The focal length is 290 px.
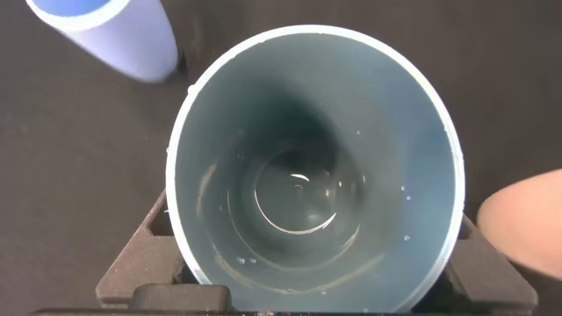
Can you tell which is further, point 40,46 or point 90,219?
point 40,46

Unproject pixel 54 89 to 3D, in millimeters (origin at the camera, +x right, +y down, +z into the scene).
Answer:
(-230, -74, 288)

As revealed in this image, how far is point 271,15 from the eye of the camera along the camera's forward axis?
0.963 feet

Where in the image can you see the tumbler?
(211, 114)

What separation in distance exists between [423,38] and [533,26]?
4.38 inches

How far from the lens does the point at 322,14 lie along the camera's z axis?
0.29m

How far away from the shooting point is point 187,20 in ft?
0.97

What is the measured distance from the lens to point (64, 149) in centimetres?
27.5

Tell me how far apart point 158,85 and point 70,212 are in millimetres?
145

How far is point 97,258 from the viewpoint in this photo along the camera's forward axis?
254 mm

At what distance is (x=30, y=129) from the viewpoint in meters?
0.28

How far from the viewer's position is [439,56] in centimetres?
28.0

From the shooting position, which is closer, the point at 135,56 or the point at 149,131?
the point at 135,56

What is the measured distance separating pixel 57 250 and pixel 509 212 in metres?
0.38

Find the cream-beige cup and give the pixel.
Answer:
[527,219]

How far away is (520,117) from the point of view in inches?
10.46

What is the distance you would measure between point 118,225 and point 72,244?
0.149 feet

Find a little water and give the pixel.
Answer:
(303, 189)

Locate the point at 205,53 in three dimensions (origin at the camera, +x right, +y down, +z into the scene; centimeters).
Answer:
(-7.5, -10.8, 28.8)
